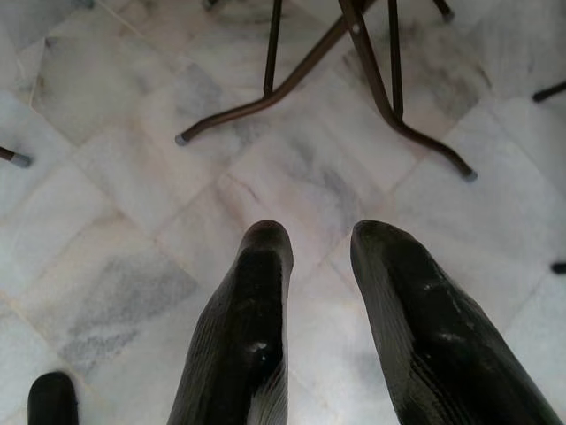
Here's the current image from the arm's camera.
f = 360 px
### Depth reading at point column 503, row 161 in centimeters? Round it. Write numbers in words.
Eighty-one centimetres.

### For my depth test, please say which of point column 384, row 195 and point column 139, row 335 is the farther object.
Point column 384, row 195.

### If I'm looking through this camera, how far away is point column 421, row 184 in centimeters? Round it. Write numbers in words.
Seventy-seven centimetres.

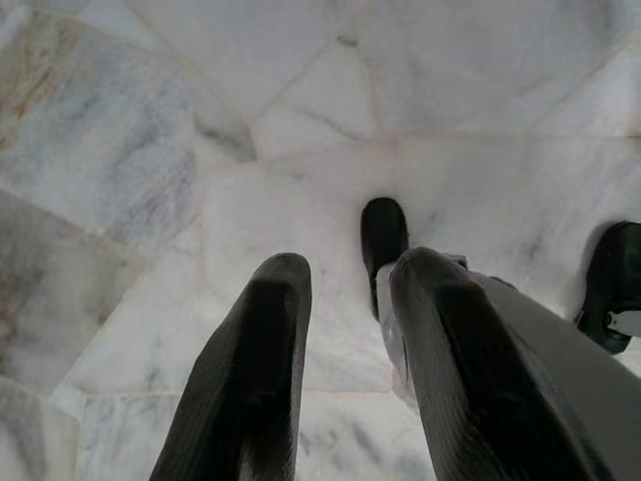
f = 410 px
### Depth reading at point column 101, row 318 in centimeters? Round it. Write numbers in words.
Seventy-two centimetres.

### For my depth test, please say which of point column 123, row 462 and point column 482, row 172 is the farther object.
Point column 123, row 462.

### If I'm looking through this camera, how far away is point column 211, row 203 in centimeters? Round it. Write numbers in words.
Sixty-eight centimetres.

